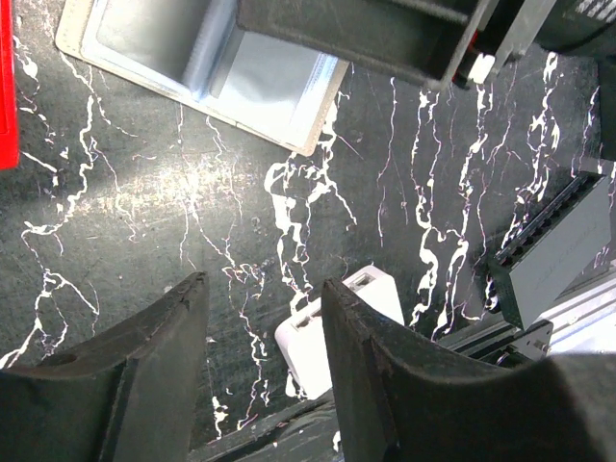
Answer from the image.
Report the depth difference of the spot at pixel x=526, y=321 with respect to the spot at pixel x=241, y=292. Reply in plain English.
My estimate is 7.3 inches.
Report the depth difference of the spot at pixel x=430, y=335 with respect to the spot at pixel x=290, y=382. Reply in plain English.
My estimate is 3.4 inches.
Report the depth difference of the spot at pixel x=551, y=289 with respect to the spot at pixel x=22, y=350. Reply in plain English.
My estimate is 10.3 inches.
For the log: distance between the spot at pixel x=241, y=292 and the spot at pixel x=290, y=382? Reply in plain English.
Looks like 4.2 inches.
Can you estimate how far the spot at pixel x=551, y=289 is from the spot at pixel x=22, y=350? Reply in plain English.
~20.0 inches
Let me know the depth of the spot at pixel x=285, y=436. Reply in plain English.
Close to 14.6 inches.
What's the distance between the spot at pixel x=285, y=436 and the spot at pixel x=430, y=335? Reply in plain English.
Somewhere around 7.0 inches.
